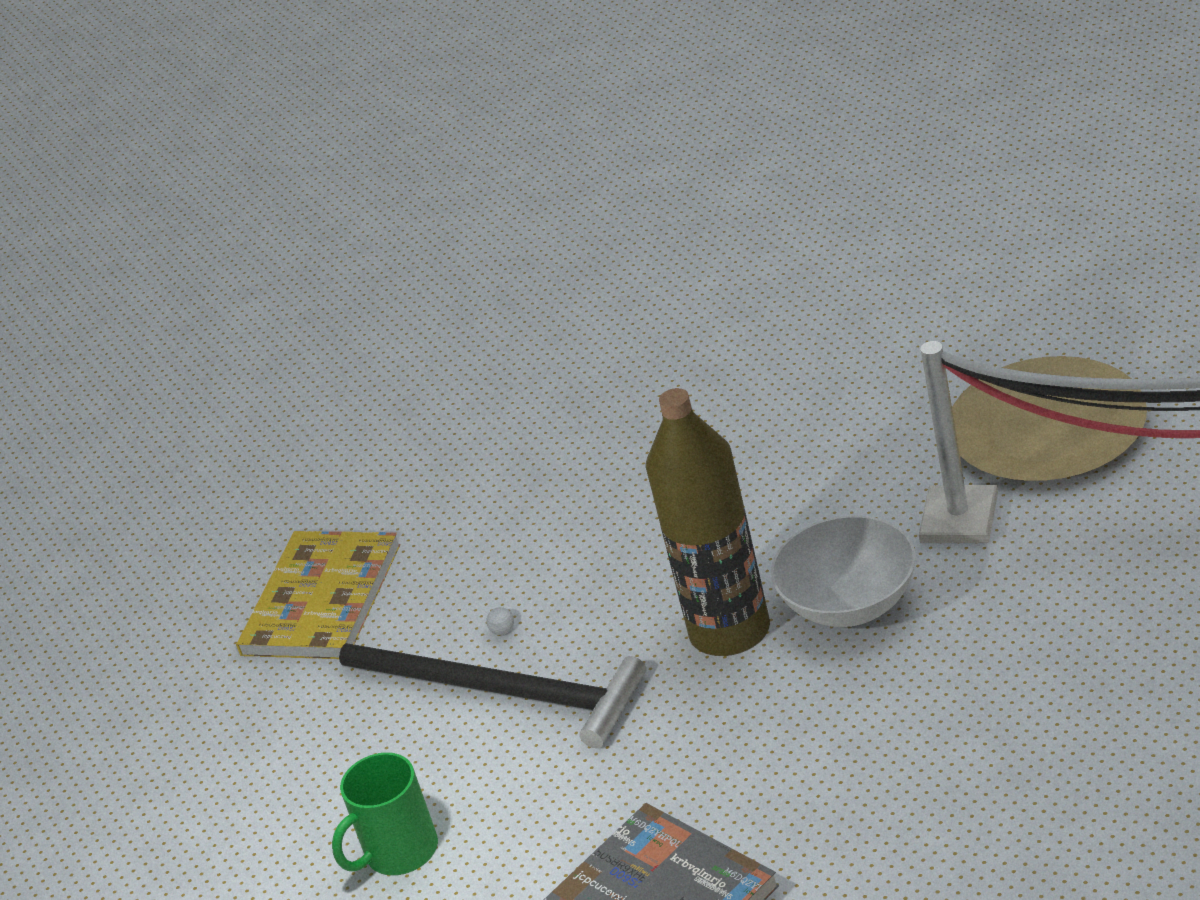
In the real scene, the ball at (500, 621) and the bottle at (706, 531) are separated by 0.30 m, point to point.
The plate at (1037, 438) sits 2.96 m from the camera.
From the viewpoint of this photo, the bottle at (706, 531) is 2.69 m away.
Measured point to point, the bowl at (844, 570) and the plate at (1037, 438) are 0.29 m apart.
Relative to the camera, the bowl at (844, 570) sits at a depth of 2.85 m.
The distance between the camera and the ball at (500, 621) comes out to 2.88 m.
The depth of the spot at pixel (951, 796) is 2.58 m.
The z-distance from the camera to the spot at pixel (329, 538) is 3.06 m.
